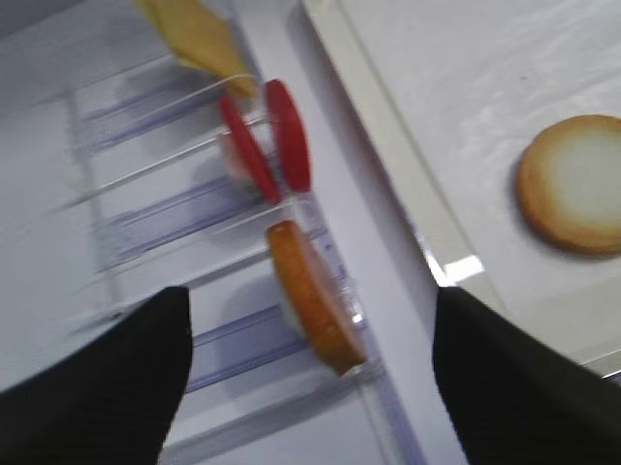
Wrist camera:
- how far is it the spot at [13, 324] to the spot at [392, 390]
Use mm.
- 300 mm.
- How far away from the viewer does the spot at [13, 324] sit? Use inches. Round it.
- 15 in.
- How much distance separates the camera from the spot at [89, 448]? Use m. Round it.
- 0.07 m.
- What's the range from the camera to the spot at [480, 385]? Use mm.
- 93 mm.
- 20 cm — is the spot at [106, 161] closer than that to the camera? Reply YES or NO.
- NO.
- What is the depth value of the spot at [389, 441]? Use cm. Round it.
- 30 cm.
